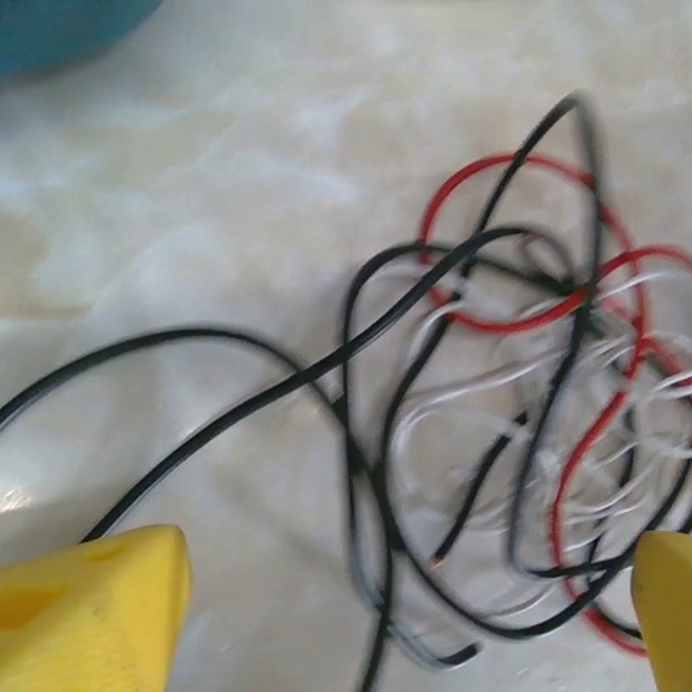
hand move to the teal container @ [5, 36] (cm; count right and down and forward as positive)	-7.4, -7.8, 4.7
